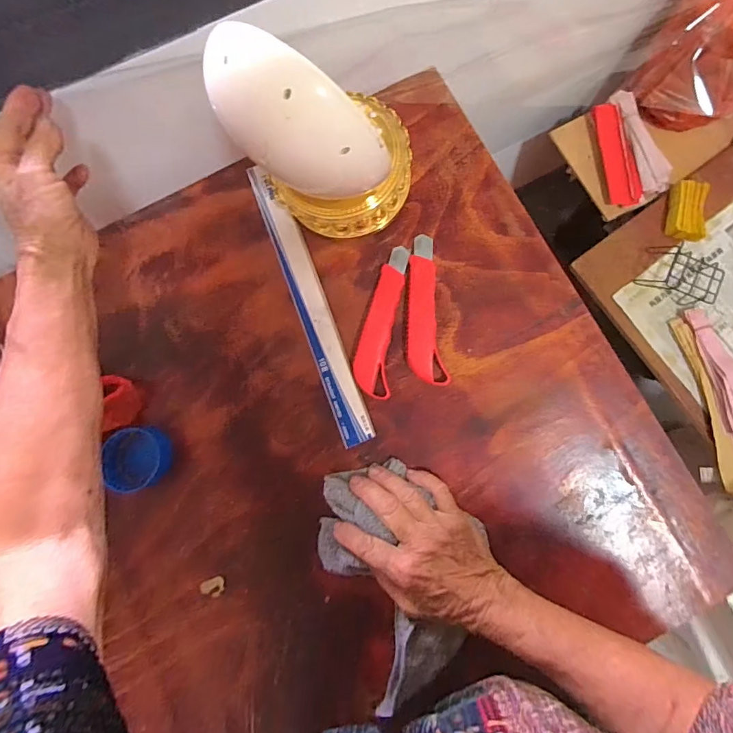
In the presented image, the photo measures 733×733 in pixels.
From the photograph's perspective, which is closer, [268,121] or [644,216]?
[268,121]

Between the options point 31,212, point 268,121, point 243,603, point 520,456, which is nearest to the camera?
point 268,121

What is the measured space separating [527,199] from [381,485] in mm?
1199

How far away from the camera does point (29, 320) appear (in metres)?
0.338

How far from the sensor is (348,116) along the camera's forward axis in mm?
284

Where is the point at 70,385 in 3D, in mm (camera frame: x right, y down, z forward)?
(-195, 8, 342)

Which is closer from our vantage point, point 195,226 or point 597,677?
point 597,677

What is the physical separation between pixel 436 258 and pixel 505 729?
0.365 meters

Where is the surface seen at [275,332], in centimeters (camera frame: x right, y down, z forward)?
(-8.8, -4.0, 48.1)

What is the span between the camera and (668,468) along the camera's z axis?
0.407 meters

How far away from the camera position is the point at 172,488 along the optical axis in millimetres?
490

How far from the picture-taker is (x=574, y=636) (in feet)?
1.212

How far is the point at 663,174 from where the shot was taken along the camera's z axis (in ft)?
2.374

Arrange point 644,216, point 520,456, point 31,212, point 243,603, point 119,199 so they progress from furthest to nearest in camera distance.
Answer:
point 644,216 → point 119,199 → point 243,603 → point 520,456 → point 31,212

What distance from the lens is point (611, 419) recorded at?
0.421 metres

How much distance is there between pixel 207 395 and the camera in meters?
0.494

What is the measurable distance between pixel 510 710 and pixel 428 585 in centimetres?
9.6

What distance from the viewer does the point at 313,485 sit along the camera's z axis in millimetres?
470

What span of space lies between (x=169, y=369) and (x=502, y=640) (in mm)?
393

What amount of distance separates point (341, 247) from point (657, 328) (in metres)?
0.602

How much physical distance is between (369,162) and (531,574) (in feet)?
1.280

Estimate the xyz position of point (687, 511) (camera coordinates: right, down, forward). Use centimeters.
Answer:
(29.5, 13.0, 40.4)

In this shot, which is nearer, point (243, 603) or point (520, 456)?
point (520, 456)
